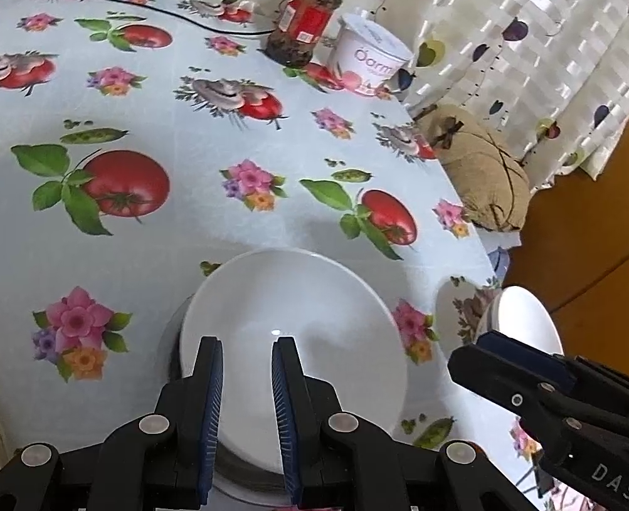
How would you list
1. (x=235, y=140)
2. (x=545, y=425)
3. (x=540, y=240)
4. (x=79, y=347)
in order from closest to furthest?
(x=545, y=425)
(x=79, y=347)
(x=235, y=140)
(x=540, y=240)

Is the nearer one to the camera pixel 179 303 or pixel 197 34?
pixel 179 303

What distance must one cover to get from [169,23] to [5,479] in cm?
52.2

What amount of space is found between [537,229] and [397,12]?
0.718m

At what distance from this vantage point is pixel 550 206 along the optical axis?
918 millimetres

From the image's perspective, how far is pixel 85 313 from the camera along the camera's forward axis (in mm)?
190

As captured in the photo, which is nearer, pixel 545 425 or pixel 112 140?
pixel 545 425

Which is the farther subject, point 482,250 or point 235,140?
point 482,250

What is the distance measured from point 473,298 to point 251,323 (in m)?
0.268

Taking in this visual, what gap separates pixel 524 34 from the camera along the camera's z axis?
2.071ft

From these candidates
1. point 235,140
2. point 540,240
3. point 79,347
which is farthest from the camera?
point 540,240

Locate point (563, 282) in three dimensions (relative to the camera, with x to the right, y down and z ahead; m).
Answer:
(0.681, 0.072, 0.885)

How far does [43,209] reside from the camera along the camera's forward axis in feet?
0.679

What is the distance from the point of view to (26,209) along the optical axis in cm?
20.1

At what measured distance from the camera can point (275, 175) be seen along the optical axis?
327mm

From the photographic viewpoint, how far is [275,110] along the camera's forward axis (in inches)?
15.29

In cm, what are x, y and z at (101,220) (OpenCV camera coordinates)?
(-13.9, -2.3, 22.6)

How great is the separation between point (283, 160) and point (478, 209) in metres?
0.448

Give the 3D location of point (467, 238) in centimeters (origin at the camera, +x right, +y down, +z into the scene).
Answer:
(17.7, -1.9, 41.9)

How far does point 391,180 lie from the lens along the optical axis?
0.413 metres

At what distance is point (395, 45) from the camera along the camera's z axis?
0.488 meters

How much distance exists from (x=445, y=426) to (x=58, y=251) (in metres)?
0.304

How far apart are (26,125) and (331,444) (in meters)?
0.314
